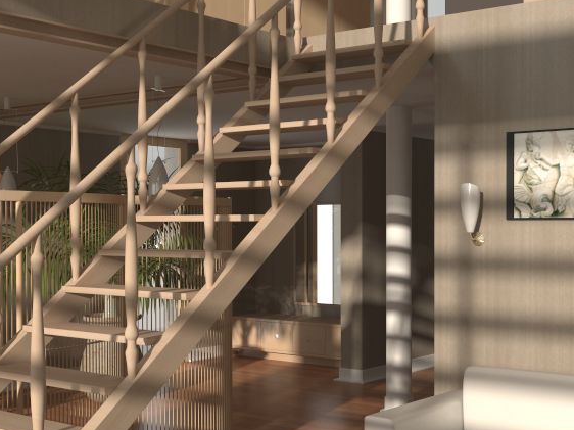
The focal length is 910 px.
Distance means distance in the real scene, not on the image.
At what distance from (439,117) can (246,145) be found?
5.53 meters

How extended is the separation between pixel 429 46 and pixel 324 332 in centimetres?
468

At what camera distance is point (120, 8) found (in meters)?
4.93

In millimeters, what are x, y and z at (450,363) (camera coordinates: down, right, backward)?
(865, 955, -5202)

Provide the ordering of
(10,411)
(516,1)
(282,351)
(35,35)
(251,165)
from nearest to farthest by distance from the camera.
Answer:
(35,35) < (10,411) < (516,1) < (282,351) < (251,165)

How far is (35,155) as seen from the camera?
8590mm

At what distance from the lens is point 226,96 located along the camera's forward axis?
6608 millimetres

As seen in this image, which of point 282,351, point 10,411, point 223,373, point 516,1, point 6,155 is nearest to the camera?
point 223,373

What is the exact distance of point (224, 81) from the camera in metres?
6.33

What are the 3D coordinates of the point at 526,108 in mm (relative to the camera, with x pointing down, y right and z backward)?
(-586, 1317, -4901)

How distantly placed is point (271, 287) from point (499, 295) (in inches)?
229

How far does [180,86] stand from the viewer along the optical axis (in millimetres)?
6590

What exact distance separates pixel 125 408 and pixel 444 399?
176 cm

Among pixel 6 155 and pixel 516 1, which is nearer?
pixel 6 155

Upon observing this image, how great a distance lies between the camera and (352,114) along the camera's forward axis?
4767 mm

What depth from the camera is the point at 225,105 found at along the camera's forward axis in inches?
280

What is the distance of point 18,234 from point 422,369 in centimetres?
554

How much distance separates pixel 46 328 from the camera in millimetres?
4189

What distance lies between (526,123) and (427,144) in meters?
4.42

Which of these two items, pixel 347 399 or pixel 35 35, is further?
pixel 347 399

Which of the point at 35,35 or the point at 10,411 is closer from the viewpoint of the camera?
the point at 35,35

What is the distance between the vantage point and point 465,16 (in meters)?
5.16

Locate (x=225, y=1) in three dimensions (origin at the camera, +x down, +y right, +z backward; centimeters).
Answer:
(-161, -46, -696)
